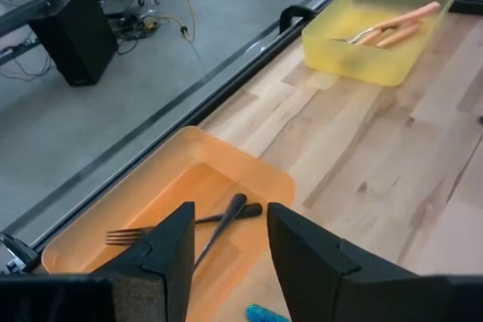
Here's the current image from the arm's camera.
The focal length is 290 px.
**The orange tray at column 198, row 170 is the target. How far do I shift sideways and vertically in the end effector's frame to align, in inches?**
left: 0.9in, down: 4.3in

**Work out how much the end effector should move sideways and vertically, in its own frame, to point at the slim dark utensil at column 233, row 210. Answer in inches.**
right: 1.0in, down: 5.3in

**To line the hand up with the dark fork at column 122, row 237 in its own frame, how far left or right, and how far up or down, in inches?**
left: 4.8in, down: 6.8in

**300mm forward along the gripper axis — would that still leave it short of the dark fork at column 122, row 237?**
no

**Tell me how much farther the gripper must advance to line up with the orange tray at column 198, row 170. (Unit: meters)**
about 0.324m

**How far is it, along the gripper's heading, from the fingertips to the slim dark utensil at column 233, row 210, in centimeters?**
about 24.6cm

